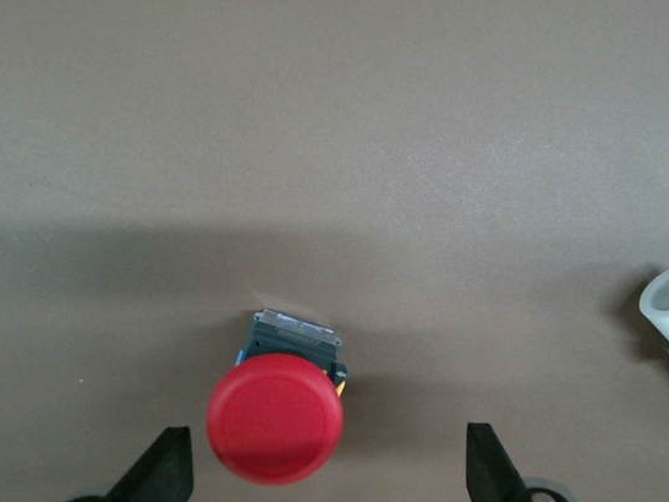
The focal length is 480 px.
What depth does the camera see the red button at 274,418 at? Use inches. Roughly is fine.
5 in
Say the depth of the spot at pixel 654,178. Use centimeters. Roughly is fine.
21 cm
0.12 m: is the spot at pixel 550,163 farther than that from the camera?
yes
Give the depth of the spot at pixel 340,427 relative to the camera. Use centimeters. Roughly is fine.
14 cm
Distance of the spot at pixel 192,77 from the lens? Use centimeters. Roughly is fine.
20 cm
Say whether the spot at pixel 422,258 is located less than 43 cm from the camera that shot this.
yes
